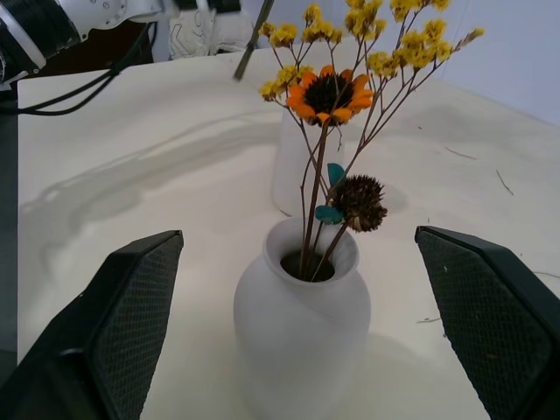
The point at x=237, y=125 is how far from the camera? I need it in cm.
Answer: About 52.2 cm.
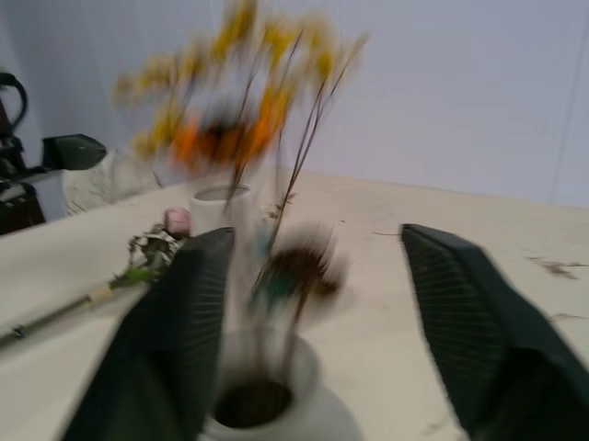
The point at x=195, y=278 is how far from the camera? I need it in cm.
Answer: About 7.2 cm.
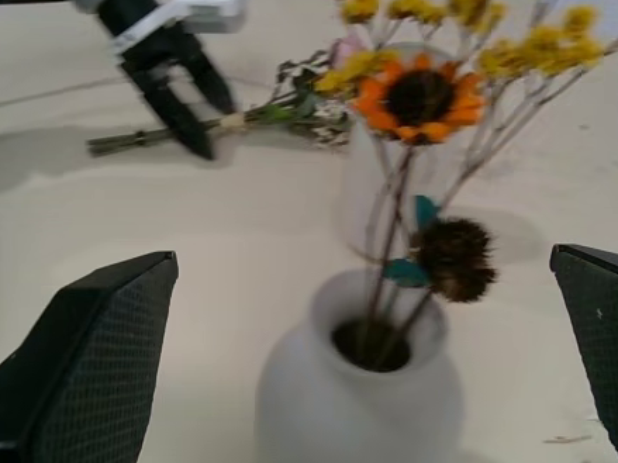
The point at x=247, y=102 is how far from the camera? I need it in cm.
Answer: About 54.0 cm.
